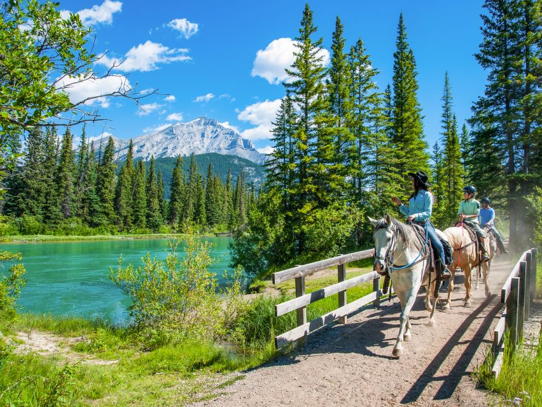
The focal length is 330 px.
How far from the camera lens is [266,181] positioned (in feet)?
84.5

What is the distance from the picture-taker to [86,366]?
6978mm

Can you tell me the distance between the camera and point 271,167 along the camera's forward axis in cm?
2692

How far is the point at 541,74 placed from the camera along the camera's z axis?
69.9ft

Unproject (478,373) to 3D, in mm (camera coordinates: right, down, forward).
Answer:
(2831, 2315, 4528)

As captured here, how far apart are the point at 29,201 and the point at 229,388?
70.6 metres

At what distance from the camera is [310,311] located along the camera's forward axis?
9.16 metres

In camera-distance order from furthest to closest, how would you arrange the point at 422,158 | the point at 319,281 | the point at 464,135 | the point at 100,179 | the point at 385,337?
the point at 100,179 → the point at 464,135 → the point at 422,158 → the point at 319,281 → the point at 385,337

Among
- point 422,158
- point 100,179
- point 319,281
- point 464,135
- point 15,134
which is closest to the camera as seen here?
point 15,134

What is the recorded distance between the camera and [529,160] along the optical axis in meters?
22.3

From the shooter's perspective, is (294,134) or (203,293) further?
(294,134)

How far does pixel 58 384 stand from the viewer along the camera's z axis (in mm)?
3735

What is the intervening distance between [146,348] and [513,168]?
24.7 meters

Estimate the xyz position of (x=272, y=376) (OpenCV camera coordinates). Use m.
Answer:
(0.03, 2.88, 5.51)

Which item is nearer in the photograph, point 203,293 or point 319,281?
point 203,293

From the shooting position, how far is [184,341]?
8580mm

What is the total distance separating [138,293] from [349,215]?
17214mm

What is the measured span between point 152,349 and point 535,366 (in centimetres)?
791

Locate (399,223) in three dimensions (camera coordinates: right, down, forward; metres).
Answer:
(2.35, 0.37, 6.06)

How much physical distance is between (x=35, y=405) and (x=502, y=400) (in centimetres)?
535

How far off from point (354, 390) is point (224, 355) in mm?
3673

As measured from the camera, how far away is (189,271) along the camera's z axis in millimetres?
9407

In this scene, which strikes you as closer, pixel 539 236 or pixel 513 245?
pixel 539 236
